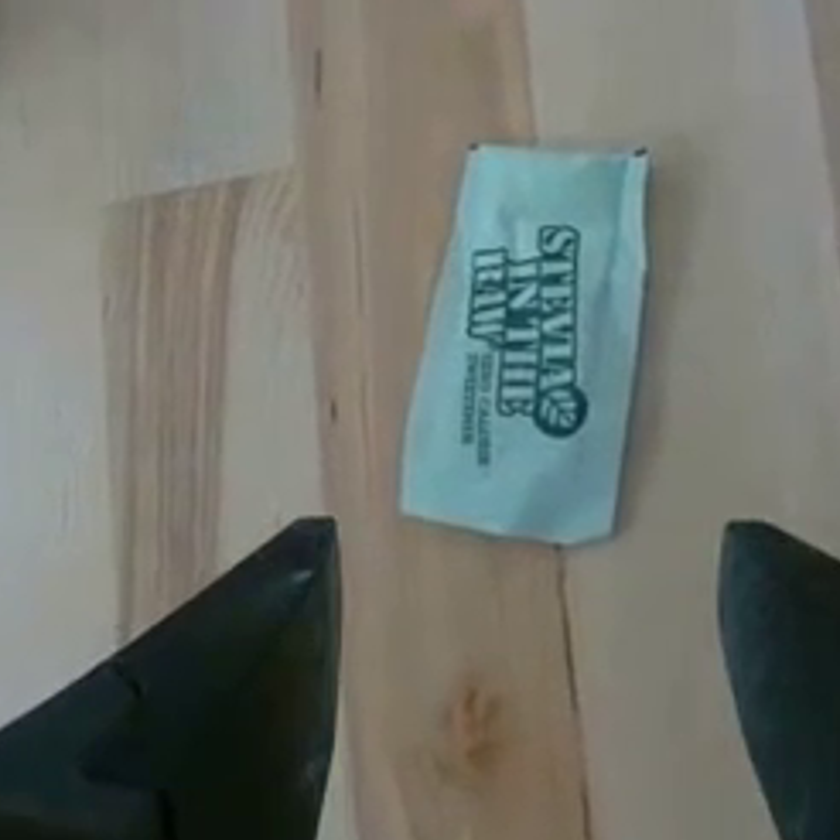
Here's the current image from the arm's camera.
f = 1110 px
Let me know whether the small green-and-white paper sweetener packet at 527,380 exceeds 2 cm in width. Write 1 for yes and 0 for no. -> 1
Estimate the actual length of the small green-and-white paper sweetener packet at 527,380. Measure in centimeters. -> 6.1 cm
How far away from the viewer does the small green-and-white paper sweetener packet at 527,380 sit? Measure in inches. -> 6.9 in
